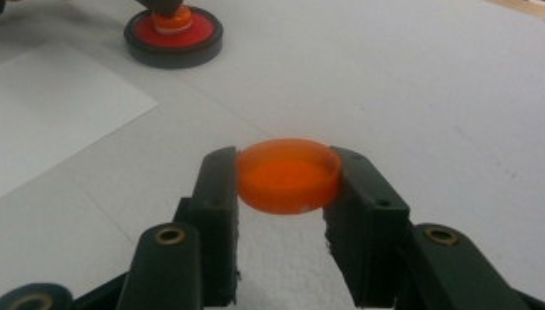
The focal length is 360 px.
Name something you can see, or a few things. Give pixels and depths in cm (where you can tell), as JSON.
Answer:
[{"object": "red-and-black disc", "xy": [173, 41], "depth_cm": 24.1}, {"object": "shallow cap", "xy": [286, 176]}]

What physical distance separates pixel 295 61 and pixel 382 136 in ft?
0.284

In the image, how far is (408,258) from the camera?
70 millimetres

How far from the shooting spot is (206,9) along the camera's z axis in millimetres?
303

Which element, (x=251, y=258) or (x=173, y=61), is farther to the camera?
(x=173, y=61)

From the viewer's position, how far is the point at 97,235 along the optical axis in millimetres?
151

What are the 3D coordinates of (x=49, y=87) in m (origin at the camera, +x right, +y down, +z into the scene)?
(-0.137, -0.041, 0.215)

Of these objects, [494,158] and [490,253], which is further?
[494,158]

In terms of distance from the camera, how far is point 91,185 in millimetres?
168

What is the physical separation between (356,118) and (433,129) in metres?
0.045

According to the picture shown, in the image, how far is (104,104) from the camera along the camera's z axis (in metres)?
0.209

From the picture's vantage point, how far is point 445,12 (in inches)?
13.18

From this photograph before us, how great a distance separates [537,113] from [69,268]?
278 millimetres

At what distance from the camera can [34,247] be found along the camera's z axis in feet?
0.473

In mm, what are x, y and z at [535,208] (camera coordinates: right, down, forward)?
(129, 26, 185)

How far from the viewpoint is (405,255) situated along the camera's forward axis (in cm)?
7.1

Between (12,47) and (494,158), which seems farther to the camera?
(12,47)

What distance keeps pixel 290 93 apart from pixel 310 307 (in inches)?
5.31
